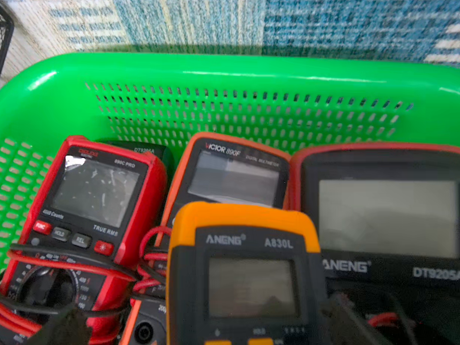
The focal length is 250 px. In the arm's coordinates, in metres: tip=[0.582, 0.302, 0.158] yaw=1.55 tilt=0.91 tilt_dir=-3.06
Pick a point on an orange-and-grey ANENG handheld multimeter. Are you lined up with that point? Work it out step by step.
Orange-and-grey ANENG handheld multimeter: at (250, 288)
Spot straight below the gripper: (207, 319)
Error right in the picture: about 0.018 m
Error up in the picture: about 0.011 m
Picture right, in the arm's axes = (cos(yaw), sin(yaw)) = (cos(1.55), sin(1.55)) = (0.021, 1.000)
Picture up, in the arm's axes = (-sin(yaw), cos(yaw)) = (-1.000, 0.021)
Move = error right * picture right + error up * picture up = 0.018 * (0.021, 1.000) + 0.011 * (-1.000, 0.021) = (-0.011, 0.018) m
Target = tip + move = (0.582, 0.302) + (-0.011, 0.018) = (0.571, 0.320) m
Distance to move = sqrt((-0.011)^2 + 0.018^2) = 0.021 m
Lined up (within 0.02 m)? 0.021 >= 0.02, so no
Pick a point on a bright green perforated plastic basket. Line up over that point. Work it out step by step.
Bright green perforated plastic basket: at (238, 68)
Spot straight below the gripper: (207, 319)
Error right in the picture: about 0.018 m
Error up in the picture: about 0.144 m
Picture right, in the arm's axes = (cos(yaw), sin(yaw)) = (cos(1.55), sin(1.55)) = (0.021, 1.000)
Picture up, in the arm's axes = (-sin(yaw), cos(yaw)) = (-1.000, 0.021)
Move = error right * picture right + error up * picture up = 0.018 * (0.021, 1.000) + 0.144 * (-1.000, 0.021) = (-0.144, 0.021) m
Target = tip + move = (0.582, 0.302) + (-0.144, 0.021) = (0.438, 0.323) m
Distance to move = sqrt((-0.144)^2 + 0.021^2) = 0.146 m
Lined up before the move (within 0.02 m)? 0.146 >= 0.02, so no
